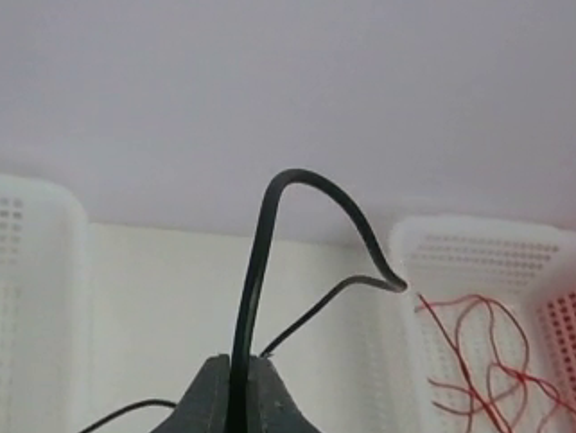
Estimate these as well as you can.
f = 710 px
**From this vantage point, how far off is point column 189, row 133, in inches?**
About 22.3 inches from the camera.

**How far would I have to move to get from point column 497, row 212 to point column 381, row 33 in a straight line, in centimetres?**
Close to 30.7 centimetres.

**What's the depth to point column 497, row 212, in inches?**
It's roughly 29.0 inches from the lens.

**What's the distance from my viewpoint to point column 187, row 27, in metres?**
Approximately 0.472 metres.

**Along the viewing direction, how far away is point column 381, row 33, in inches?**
About 19.7 inches from the camera.

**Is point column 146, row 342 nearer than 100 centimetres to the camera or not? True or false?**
True.

